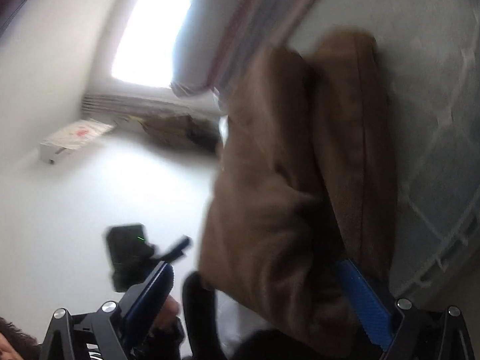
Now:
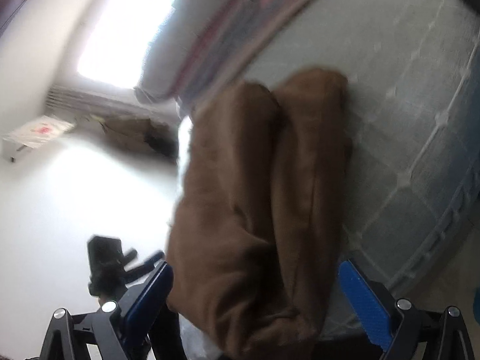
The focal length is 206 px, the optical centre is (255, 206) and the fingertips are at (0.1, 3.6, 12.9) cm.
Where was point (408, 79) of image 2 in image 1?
[429, 28]
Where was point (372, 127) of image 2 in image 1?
[403, 76]
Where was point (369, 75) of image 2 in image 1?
[393, 32]
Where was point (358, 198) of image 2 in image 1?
[398, 148]
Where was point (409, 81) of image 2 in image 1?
[431, 30]
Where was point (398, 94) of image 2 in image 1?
[422, 43]
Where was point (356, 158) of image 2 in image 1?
[391, 108]
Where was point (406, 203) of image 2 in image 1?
[451, 145]
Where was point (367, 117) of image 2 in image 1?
[396, 68]
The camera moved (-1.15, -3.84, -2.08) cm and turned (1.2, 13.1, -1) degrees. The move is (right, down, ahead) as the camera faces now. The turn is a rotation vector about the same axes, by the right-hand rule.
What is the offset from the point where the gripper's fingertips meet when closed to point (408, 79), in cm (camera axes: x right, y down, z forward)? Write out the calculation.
Match in image 1: (429, 28)
Lens distortion: too large to triangulate
Depth by eye: about 15.3 cm
Right of the camera: about 17.7 cm
Down from the camera: about -14.8 cm
From the fingertips = (right, down, depth) - fingertips = (17.7, -14.8, 15.3) - (0.1, 3.6, 12.9) = (17.6, -18.4, 2.4) cm
Is that point where the fingertips would close? no
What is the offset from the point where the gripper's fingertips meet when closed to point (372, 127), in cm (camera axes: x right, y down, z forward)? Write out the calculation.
Match in image 1: (403, 76)
Lens distortion: too large to triangulate
Depth by eye: about 18.5 cm
Right of the camera: about 12.7 cm
Down from the camera: about -8.6 cm
From the fingertips = (right, down, depth) - fingertips = (12.7, -8.6, 18.5) - (0.1, 3.6, 12.9) = (12.6, -12.2, 5.6) cm
Is that point where the fingertips would close? no
